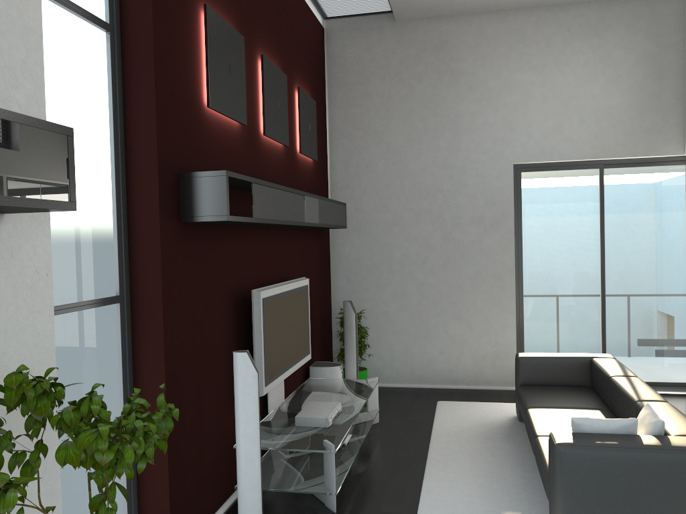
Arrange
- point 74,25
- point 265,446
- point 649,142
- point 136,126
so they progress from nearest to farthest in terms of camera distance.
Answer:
point 74,25
point 136,126
point 265,446
point 649,142

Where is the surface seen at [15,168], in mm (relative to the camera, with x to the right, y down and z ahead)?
(-1035, -278, 1875)

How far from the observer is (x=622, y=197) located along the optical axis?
22.7 ft

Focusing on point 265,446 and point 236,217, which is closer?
point 236,217

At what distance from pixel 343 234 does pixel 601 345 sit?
3345mm

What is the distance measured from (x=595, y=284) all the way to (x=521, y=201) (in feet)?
4.28

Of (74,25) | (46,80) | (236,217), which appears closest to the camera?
(46,80)

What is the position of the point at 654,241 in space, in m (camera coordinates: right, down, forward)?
(3.60, -0.18, 6.86)

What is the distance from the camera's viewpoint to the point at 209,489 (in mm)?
3919

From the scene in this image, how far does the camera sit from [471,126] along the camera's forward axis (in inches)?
280

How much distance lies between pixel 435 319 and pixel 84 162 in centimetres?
505

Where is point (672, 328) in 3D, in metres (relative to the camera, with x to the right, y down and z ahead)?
(3.81, 0.83, 6.85)

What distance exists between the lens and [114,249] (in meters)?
3.28

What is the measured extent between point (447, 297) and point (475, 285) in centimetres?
37

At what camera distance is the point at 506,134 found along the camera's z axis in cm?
703

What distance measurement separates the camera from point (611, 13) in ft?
22.2

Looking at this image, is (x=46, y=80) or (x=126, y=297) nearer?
(x=46, y=80)

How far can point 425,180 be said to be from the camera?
7.24 meters

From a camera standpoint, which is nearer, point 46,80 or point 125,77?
point 46,80

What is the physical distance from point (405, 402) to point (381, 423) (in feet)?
2.60

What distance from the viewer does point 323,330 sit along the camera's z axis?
7109mm

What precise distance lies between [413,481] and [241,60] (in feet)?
11.3

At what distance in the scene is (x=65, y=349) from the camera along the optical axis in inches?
113
